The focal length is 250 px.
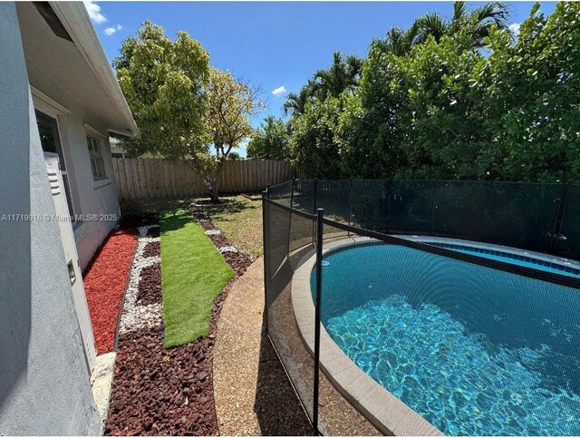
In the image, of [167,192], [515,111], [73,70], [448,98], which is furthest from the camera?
[167,192]

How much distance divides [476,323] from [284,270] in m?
2.25

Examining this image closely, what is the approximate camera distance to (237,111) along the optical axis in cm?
1305

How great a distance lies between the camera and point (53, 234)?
1.68 metres

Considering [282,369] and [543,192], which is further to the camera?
[543,192]

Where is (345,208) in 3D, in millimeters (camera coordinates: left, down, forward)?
(-1715, -335, 7648)

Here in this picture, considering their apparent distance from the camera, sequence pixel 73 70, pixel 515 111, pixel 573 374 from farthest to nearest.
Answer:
pixel 515 111 → pixel 73 70 → pixel 573 374

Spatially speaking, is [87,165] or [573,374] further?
[87,165]

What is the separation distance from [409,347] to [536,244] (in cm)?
549

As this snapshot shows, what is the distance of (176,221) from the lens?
8.90 metres

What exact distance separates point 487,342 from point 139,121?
12183mm

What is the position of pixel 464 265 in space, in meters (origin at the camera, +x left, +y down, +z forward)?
(-1.14, 0.30, 1.63)

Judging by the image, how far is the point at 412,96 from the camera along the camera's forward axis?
7.10 meters

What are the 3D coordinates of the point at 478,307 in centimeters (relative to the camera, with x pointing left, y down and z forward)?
(-182, 86, 241)

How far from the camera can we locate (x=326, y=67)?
54.0ft

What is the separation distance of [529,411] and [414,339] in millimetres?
1196

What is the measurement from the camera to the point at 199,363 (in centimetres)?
271

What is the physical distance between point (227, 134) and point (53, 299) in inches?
514

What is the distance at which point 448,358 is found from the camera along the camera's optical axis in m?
3.16

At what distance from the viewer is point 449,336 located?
334 centimetres

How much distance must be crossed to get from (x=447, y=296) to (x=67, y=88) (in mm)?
7147

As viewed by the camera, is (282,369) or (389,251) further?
(282,369)

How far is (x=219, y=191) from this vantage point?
15.9m
